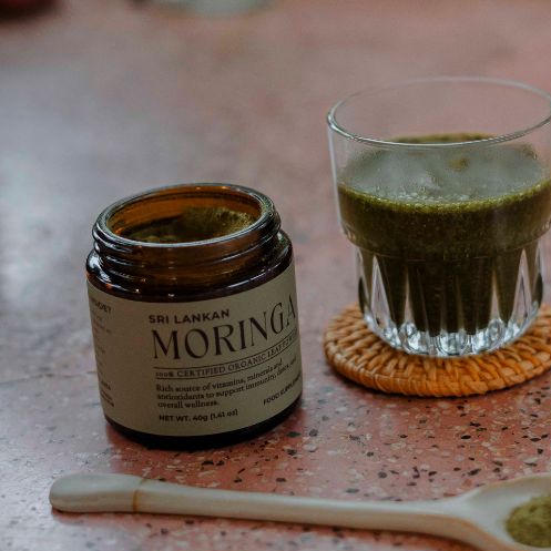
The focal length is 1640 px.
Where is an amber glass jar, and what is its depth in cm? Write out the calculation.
Location: (193, 315)
Edges: (184, 186), (204, 446)
Size in the image = sqrt((204 - 184)^2 + (446 - 186)^2) = 261 px
True size: about 8.0 cm
Depth = focal length * true size / size in the image = 1640 * 8.0 / 261 = 50.3 cm
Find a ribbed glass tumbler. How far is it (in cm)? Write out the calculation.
Location: (446, 208)
Edges: (441, 78), (452, 355)
Size in the image = sqrt((452 - 441)^2 + (355 - 78)^2) = 277 px
True size: about 9.3 cm
Depth = focal length * true size / size in the image = 1640 * 9.3 / 277 = 55.1 cm
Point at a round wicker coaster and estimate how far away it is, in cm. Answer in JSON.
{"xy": [439, 371], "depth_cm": 55.1}
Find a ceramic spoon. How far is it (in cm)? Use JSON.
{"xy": [383, 516], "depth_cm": 47.5}
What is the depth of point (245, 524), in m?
0.484
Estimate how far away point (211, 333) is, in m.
0.497
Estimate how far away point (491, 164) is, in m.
0.526
